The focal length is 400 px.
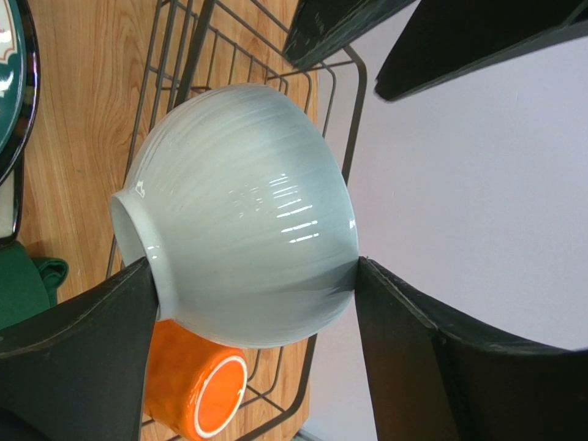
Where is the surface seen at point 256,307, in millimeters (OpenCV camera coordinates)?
(-13, 30, 133)

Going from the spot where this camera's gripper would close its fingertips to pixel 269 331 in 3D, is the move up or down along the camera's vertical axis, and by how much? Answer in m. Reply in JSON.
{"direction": "down", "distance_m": 0.023}

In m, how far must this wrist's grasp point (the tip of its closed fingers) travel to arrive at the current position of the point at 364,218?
0.48

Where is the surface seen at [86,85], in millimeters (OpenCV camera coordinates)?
(-161, -105, 291)

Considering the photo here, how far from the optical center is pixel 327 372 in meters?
0.74

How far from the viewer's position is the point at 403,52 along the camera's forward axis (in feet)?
0.57

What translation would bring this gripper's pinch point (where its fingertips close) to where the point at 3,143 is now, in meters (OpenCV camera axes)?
(-0.152, -0.061, 0.062)

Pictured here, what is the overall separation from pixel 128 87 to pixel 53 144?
8.2cm

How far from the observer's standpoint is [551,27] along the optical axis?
0.13m

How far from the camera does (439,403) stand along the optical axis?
0.08 meters

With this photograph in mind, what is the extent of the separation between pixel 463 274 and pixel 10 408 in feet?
1.89

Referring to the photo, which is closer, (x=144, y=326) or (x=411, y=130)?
(x=144, y=326)

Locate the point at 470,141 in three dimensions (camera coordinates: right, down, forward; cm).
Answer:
(21.8, -9.8, 51.2)

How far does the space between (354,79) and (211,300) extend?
50.0cm

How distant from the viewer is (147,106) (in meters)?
0.34

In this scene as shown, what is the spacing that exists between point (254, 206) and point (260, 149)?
0.02 m

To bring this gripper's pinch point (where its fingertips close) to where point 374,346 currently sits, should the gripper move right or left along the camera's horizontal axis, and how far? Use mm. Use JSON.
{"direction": "right", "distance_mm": 39}

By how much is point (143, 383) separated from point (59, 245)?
220 mm

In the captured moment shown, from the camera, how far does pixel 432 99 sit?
0.52 meters

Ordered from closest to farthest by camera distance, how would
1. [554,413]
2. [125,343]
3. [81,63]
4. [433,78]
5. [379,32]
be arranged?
[554,413] < [125,343] < [433,78] < [81,63] < [379,32]

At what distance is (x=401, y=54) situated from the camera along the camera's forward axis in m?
0.17

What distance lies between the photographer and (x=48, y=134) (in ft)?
0.89

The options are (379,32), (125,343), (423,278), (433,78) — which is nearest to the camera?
(125,343)

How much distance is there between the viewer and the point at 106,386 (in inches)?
3.66

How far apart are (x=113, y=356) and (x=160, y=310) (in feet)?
0.13

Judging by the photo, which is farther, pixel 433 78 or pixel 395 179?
pixel 395 179

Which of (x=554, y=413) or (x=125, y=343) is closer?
(x=554, y=413)
